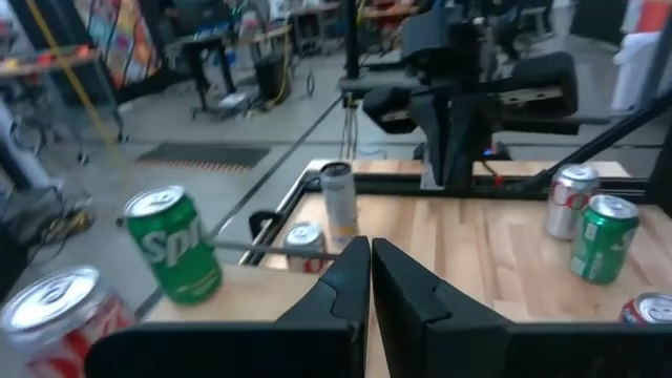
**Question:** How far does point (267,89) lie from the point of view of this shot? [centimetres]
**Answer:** 439.9 cm.

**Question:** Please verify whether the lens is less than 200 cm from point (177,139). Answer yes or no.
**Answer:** No.

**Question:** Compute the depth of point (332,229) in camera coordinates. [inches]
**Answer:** 25.1 in.

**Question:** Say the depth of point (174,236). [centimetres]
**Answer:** 32.0 cm.

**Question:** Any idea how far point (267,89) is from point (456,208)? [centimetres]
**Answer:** 410.4 cm.

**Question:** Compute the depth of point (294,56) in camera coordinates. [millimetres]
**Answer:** 5386 mm.

